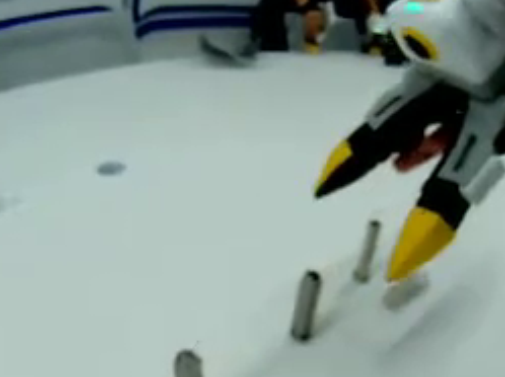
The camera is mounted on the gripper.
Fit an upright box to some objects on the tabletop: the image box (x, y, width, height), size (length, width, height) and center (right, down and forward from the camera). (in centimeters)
metal cylinder: [290, 270, 32, 73]; [1.5, 0.7, 5.4]; [3.6, 8.6, 28.6] cm

